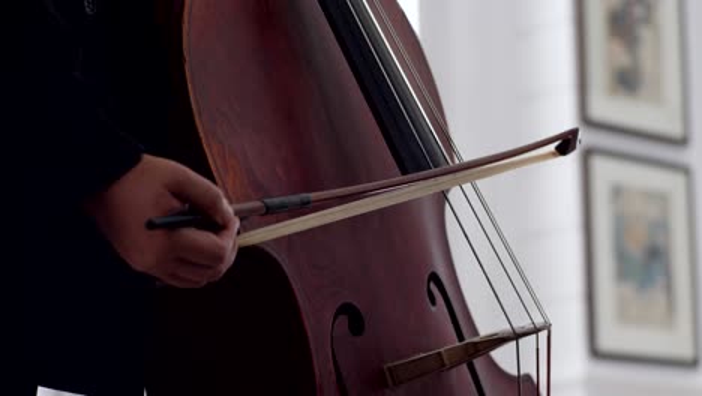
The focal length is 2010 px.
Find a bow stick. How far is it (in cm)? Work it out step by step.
Location: (374, 191)
Edges: (149, 227), (578, 143)
Apparent span = sqrt((578 - 149)^2 + (227 - 143)^2) = 437 px
Real span: about 54.0 cm
Distance = focal length * real span / apparent span = 2010 * 54.0 / 437 = 248.4 cm
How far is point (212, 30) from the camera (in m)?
2.58
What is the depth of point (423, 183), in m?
2.50
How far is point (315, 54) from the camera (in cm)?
271.6
